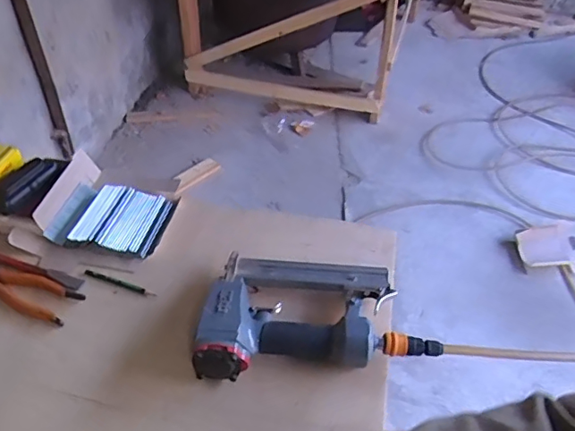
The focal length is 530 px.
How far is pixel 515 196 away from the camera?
1681 millimetres

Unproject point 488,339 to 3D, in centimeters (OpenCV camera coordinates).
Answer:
(51.3, 31.6, 134.2)

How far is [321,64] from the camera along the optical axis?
7.224ft

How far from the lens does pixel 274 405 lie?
566 mm

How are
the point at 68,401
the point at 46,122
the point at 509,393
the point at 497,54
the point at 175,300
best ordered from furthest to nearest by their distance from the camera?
1. the point at 497,54
2. the point at 46,122
3. the point at 509,393
4. the point at 175,300
5. the point at 68,401

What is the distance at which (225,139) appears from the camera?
6.118 ft

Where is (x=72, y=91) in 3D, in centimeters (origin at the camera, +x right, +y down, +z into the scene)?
(-64.4, -37.2, 158.2)

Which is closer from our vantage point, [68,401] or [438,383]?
[68,401]

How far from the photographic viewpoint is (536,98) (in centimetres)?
200.6

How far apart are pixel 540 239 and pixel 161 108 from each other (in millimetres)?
1355

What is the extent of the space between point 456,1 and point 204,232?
2.004 m

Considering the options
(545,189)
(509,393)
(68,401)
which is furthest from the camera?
(545,189)

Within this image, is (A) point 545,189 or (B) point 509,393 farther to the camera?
(A) point 545,189

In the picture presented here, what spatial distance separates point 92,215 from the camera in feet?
2.423

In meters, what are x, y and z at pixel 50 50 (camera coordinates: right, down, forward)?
(-0.651, -0.453, 1.447)

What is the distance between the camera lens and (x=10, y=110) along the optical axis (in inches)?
51.88

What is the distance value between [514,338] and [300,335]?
37.37 inches

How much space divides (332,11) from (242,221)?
44.23 inches

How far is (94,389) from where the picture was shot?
567 millimetres

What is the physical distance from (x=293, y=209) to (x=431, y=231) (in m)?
0.434

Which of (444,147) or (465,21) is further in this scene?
(465,21)

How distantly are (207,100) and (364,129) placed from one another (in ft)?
2.039

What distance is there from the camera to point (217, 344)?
0.556 meters
